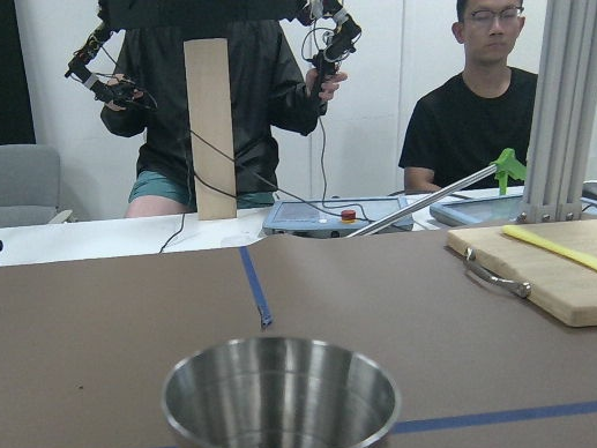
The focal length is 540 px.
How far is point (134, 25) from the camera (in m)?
1.140
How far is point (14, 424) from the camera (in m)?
0.348
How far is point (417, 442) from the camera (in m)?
0.304
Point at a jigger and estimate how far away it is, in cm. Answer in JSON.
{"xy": [281, 422], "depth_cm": 22.6}
